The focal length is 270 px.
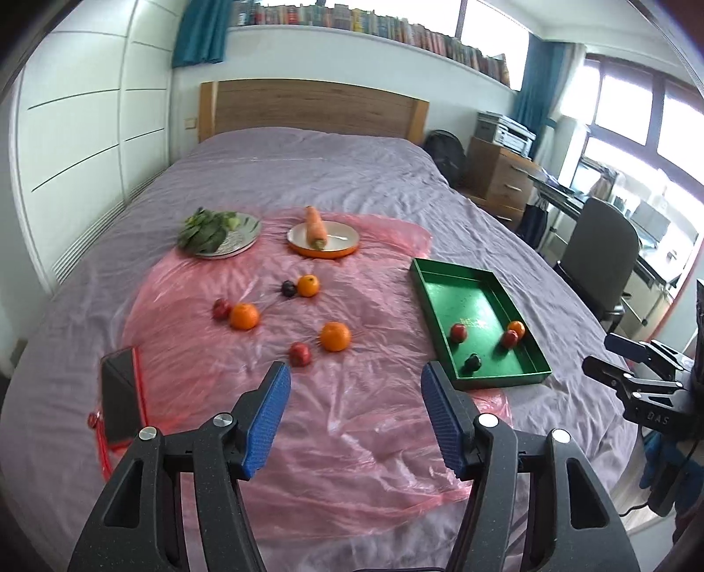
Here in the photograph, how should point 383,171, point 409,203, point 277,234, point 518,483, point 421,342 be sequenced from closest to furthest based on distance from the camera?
point 518,483 → point 421,342 → point 277,234 → point 409,203 → point 383,171

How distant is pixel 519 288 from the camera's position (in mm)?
605

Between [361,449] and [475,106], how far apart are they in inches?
91.12

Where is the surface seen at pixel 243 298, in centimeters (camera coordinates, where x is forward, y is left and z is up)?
(43.1, 18.6, -0.2)

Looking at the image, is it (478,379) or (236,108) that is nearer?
(478,379)

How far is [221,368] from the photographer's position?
0.324m

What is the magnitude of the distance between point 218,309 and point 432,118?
1978 mm

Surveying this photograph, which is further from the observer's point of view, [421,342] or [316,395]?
[421,342]

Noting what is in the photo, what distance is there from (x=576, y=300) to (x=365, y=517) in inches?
32.06

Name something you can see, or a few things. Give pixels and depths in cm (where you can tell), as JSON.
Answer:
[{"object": "green tray", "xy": [445, 308], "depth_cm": 49.8}, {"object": "dark plum", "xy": [288, 288], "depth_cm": 45.7}, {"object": "carrot", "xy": [324, 238], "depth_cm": 57.0}, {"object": "phone", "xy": [121, 401]}, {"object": "pink plastic sheet", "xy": [308, 418], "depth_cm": 29.6}]

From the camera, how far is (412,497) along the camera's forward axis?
0.233 metres

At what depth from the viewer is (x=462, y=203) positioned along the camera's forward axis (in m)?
1.086

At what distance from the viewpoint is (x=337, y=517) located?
0.687 feet

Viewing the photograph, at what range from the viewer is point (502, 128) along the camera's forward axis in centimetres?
146.0

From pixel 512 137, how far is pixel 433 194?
1.179 meters

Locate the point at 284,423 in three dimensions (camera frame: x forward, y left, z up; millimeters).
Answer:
(285, 80, -148)

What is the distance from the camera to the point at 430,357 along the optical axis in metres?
0.397

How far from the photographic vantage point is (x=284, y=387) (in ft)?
0.361
